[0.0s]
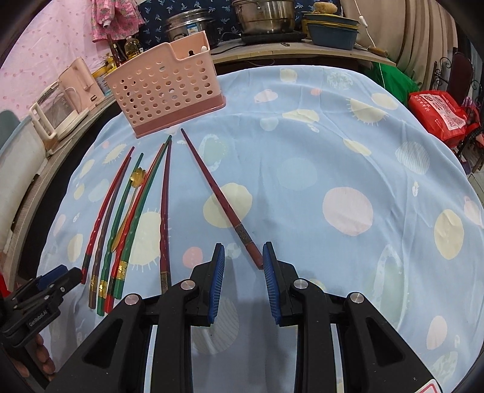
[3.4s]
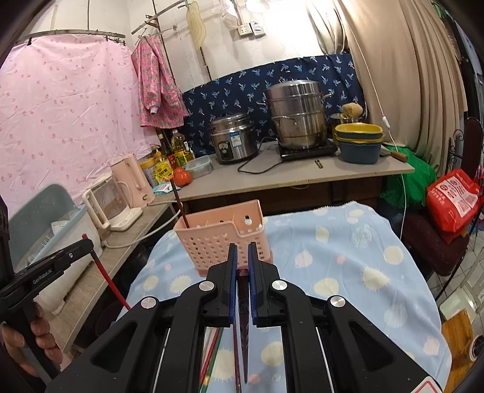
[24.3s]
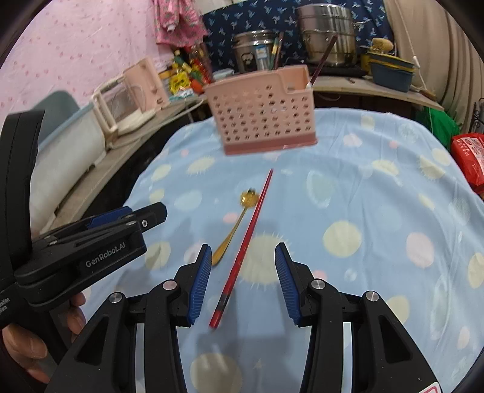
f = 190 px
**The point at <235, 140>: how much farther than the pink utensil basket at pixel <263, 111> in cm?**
4.6cm

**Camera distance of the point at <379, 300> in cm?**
5.8cm

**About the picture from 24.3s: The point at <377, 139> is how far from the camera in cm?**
27.9cm

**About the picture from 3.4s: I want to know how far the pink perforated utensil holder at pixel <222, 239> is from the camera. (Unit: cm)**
36.9cm

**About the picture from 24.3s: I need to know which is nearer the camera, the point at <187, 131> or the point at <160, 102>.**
the point at <187, 131>

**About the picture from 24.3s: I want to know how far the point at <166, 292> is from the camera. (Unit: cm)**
7.0cm

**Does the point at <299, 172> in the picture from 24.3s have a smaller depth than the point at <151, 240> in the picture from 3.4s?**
yes

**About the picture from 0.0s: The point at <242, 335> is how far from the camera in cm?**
10.6cm

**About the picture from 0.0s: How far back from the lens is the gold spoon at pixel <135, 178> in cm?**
21.5cm

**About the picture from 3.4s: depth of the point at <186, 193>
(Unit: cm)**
83.2cm

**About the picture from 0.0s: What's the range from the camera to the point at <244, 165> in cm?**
19.6cm

